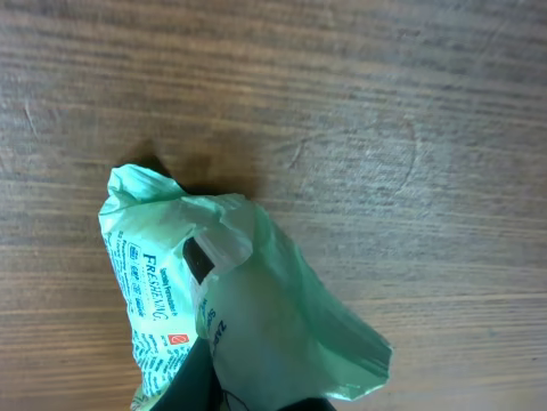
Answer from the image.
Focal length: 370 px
Checking point <155, 238> against point <471, 160>, the one with less depth is point <155, 238>.
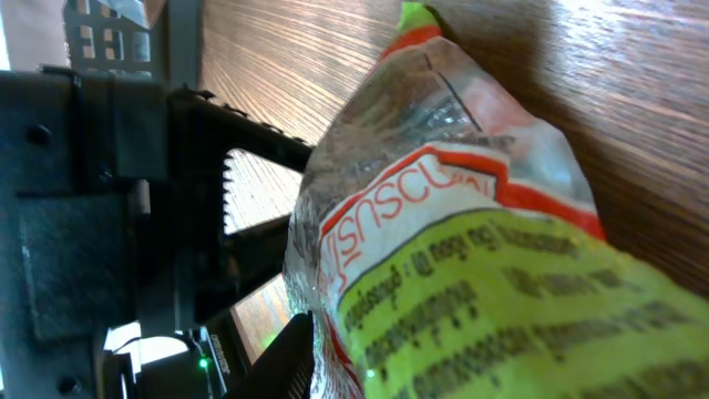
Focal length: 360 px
Checking point <540, 62> against point <213, 345>, the one with less depth is point <540, 62>.
